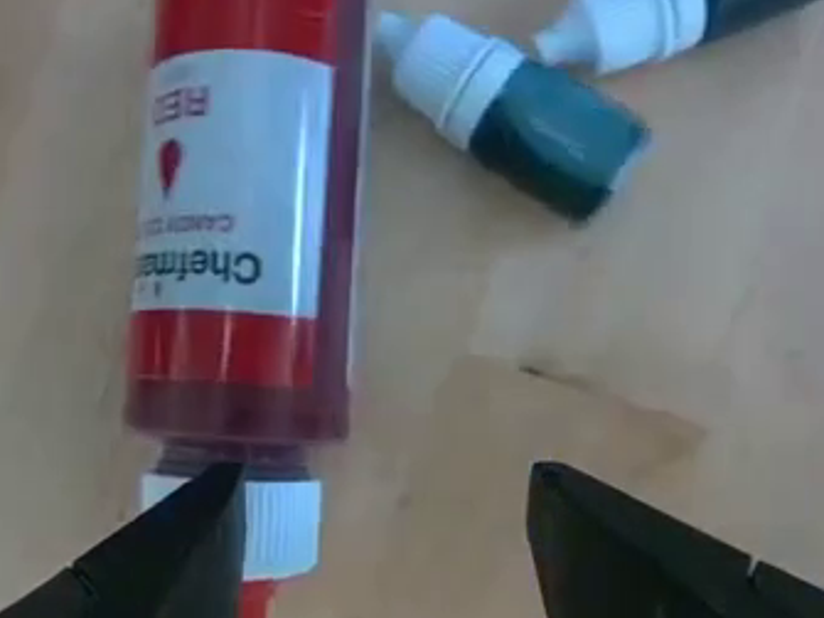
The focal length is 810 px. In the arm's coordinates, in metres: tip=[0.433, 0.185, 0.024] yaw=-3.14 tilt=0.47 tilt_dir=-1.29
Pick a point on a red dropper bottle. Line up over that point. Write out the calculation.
Red dropper bottle: pixel (247, 225)
Where the gripper would land: (412, 495)
Error right in the image: about -0.021 m
Error up in the image: about 0.038 m
Image right, in the arm's axes = (cos(yaw), sin(yaw)) = (cos(-3.14), sin(-3.14)) = (-1.000, -0.002)
Image up, in the arm's axes = (-sin(yaw), cos(yaw)) = (0.002, -1.000)
Move = error right * image right + error up * image up = -0.021 * (-1.000, -0.002) + 0.038 * (0.002, -1.000) = (0.021, -0.038) m
Goal = tip + move = (0.433, 0.185) + (0.021, -0.038) = (0.454, 0.147) m
Distance to move = sqrt(0.021^2 + (-0.038)^2) = 0.043 m
Lined up to begin with (within 0.02 m)? 0.043 >= 0.02, so no
